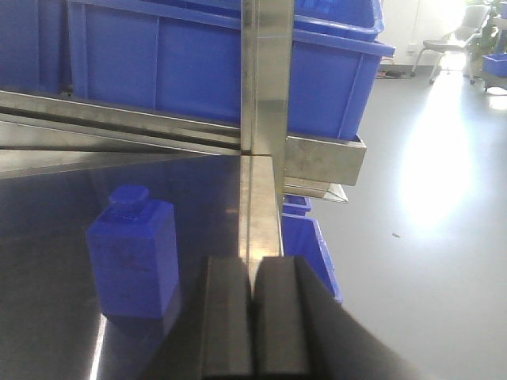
The physical width of the similar blue block seen at x=131, y=239 comes out to 6 centimetres.
Physically, the similar blue block seen at x=131, y=239 is about 9 centimetres in length.
The range from the camera to the small blue bin seen at x=145, y=55 is 57 centimetres.
